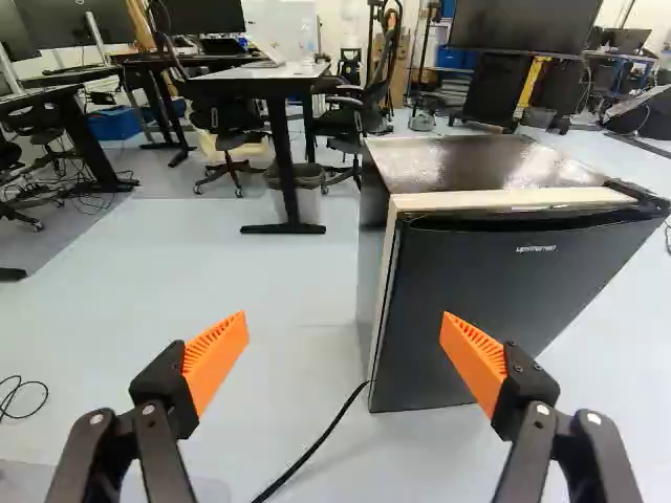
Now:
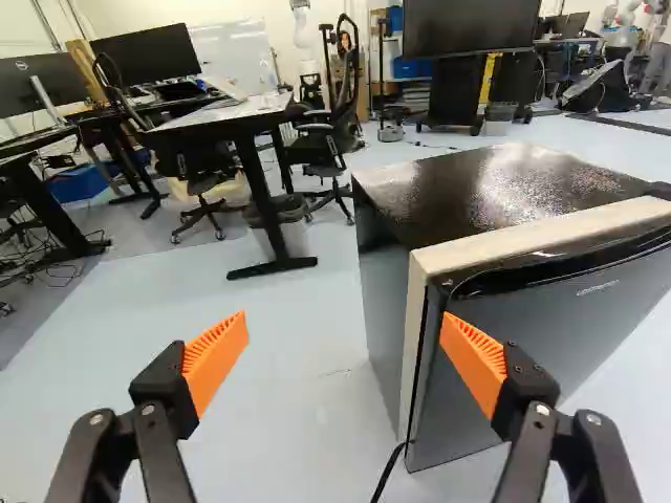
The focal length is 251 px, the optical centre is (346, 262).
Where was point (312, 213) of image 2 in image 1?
[329, 186]
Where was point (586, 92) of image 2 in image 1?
[629, 113]
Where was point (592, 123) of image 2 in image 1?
[629, 145]
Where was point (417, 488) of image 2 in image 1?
[376, 427]
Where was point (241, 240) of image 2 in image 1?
[258, 199]
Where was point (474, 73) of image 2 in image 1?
[516, 74]
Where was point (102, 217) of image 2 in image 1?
[133, 159]
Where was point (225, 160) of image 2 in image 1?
[255, 121]
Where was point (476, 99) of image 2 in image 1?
[515, 101]
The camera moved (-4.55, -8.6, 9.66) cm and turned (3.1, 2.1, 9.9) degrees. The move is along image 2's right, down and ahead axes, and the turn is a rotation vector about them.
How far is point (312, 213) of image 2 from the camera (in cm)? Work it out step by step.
Match in image 1: (329, 186)
Lens distortion: small
Without the rotation = (329, 186) rotated by (-3.1, -2.1, -9.9) degrees = (309, 205)
Parallax in y = 205 - 213 = -8 px, too small to triangulate
Estimated depth ≈ 211.7 cm
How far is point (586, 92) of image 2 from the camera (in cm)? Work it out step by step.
Match in image 1: (629, 113)
Lens distortion: too large to triangulate
Estimated depth ≈ 379.2 cm
